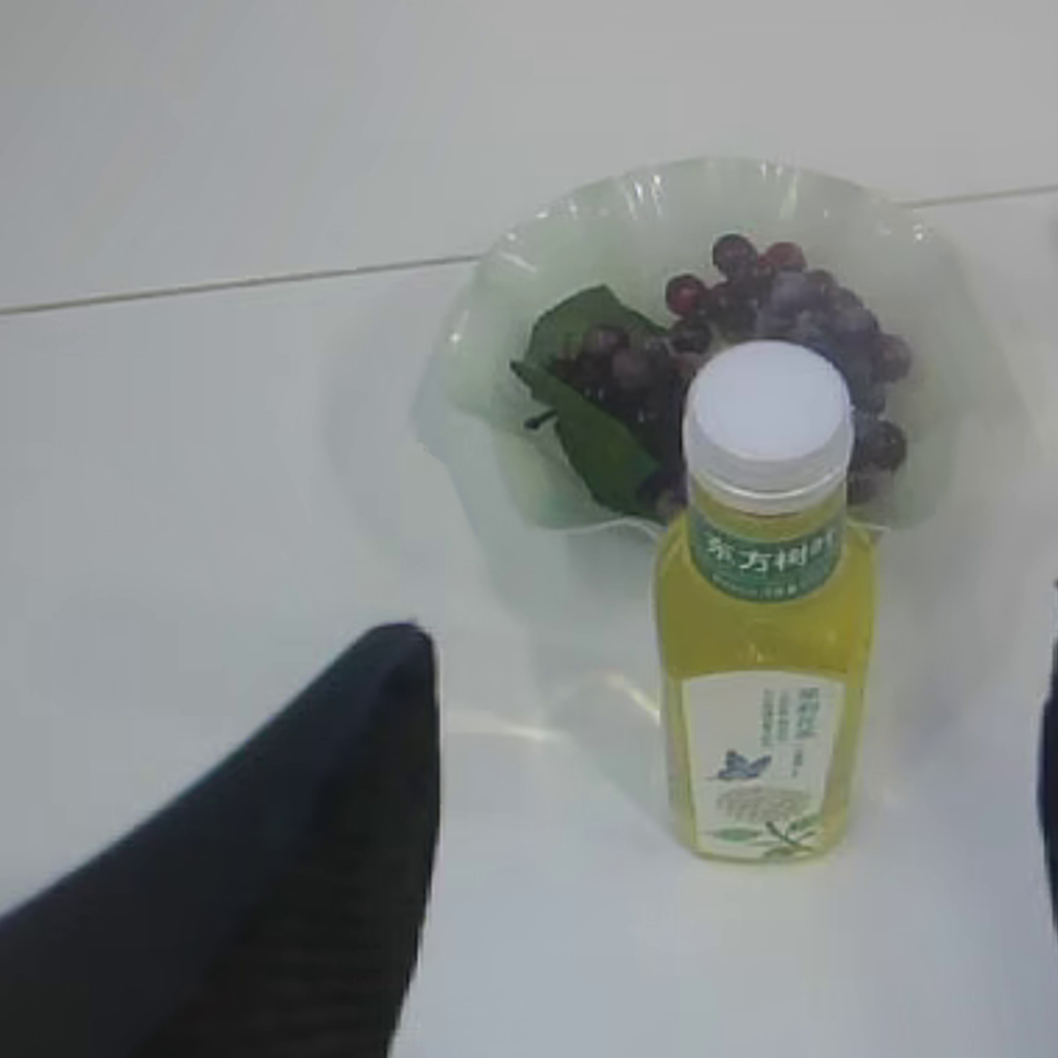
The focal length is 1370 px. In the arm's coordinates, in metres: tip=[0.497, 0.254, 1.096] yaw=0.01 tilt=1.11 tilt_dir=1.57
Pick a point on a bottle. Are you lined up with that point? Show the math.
Bottle: at (767, 602)
Going straight down, the gripper lands: below the image
Error right in the image ≈ 0.014 m
Error up in the image ≈ 0.132 m
Image right, in the arm's axes = (cos(yaw), sin(yaw)) = (cos(0.01), sin(0.01)) = (1.000, 0.010)
Image up, in the arm's axes = (-sin(yaw), cos(yaw)) = (-0.010, 1.000)
Move = error right × image right + error up × image up = 0.014 × (1.000, 0.010) + 0.132 × (-0.010, 1.000) = (0.013, 0.132) m
Goal = tip + move = (0.497, 0.254) + (0.013, 0.132) = (0.510, 0.386) m
Distance to move = √(0.013² + 0.132²) = 0.133 m
Lined up (within 0.02 m)? 0.133 ≥ 0.02, so no
